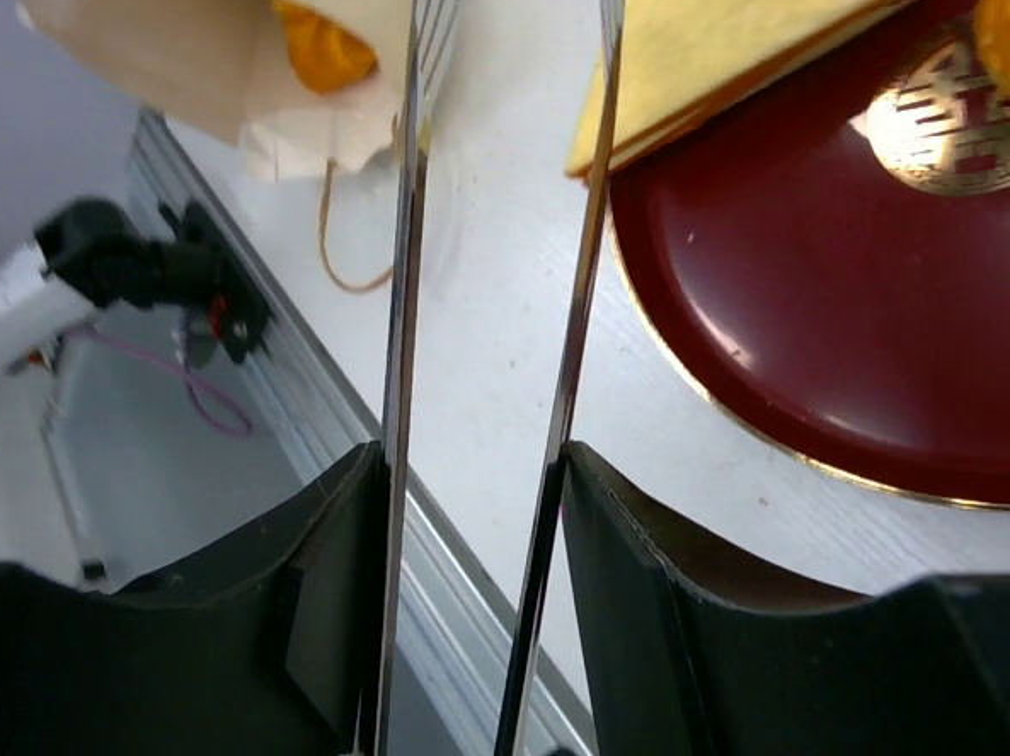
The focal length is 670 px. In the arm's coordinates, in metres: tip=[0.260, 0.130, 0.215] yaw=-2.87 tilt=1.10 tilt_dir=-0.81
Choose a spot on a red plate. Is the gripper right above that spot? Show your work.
Red plate: pixel (814, 246)
Going straight down, the gripper lands at: (779, 409)
Offset right in the image ≈ 0.015 m
Offset up in the image ≈ 0.072 m
Image right, in the arm's axes = (cos(yaw), sin(yaw)) = (cos(-2.87), sin(-2.87)) = (-0.963, -0.268)
Image up, in the arm's axes = (-sin(yaw), cos(yaw)) = (0.268, -0.963)
Move = offset right × image right + offset up × image up = 0.015 × (-0.963, -0.268) + 0.072 × (0.268, -0.963) = (0.005, -0.073) m
Goal = tip + move = (0.260, 0.130) + (0.005, -0.073) = (0.265, 0.057) m
Distance to move = √(0.005² + (-0.073)²) = 0.073 m
Lined up (within 0.02 m)? 0.073 ≥ 0.02, so no
